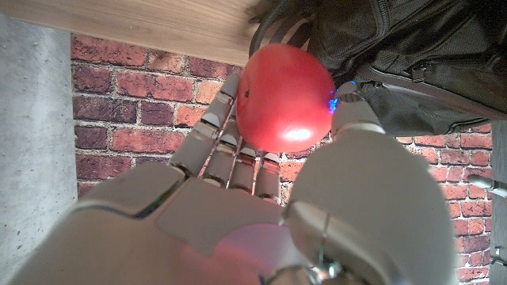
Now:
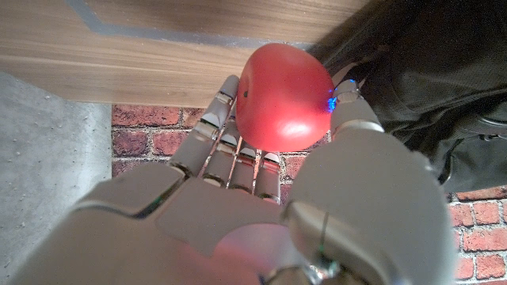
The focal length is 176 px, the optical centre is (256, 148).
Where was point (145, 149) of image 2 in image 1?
[109, 87]
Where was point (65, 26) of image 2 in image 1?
out of view
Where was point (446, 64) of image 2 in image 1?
[343, 12]
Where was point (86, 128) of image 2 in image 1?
[37, 56]
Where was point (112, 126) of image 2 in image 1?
[72, 59]
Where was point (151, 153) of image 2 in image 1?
[116, 92]
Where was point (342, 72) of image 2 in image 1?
[295, 27]
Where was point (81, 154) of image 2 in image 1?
[33, 84]
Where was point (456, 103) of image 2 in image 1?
[354, 49]
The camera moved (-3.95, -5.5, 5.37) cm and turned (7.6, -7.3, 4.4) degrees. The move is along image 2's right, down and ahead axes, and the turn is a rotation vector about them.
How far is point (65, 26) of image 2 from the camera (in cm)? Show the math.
Match in image 1: out of view, so can't triangulate
Estimated depth ≈ 20.4 cm
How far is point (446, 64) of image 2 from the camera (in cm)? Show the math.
Match in image 1: (343, 12)
Lens distortion: small, but non-square pixels can throw off triangulation
Estimated depth ≈ 13.4 cm
